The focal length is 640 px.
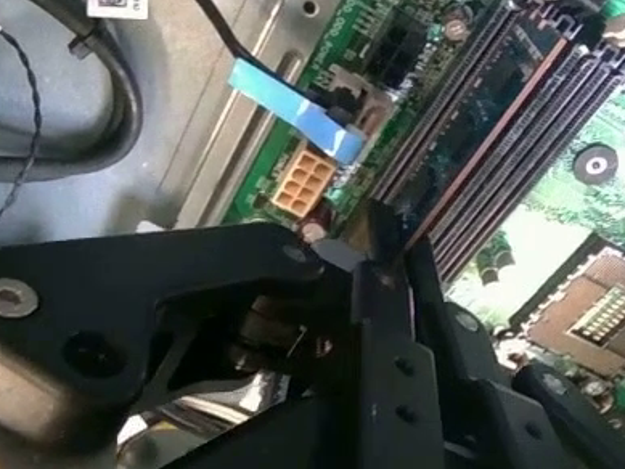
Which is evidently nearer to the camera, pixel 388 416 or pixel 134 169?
pixel 388 416

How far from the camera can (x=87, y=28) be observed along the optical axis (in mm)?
160

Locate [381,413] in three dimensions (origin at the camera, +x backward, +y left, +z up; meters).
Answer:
(-0.076, -0.008, -0.021)

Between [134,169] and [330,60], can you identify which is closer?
[330,60]

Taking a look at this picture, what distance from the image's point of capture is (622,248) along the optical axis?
177mm

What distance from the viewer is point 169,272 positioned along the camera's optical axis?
0.089 meters

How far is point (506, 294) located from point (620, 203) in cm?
4.1

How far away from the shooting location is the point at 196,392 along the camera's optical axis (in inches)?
3.86

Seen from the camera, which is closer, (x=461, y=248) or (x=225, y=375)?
(x=225, y=375)

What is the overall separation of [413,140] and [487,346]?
0.056 meters

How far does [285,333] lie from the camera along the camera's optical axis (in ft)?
0.356

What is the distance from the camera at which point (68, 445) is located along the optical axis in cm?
6.7

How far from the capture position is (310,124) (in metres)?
0.145

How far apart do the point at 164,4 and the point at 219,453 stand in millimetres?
127

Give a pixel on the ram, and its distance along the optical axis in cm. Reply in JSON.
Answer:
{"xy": [481, 121], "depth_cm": 13.9}

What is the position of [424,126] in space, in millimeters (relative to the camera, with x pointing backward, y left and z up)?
(-145, -26, 25)

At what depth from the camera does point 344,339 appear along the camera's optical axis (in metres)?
0.095

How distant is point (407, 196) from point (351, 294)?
0.164 ft
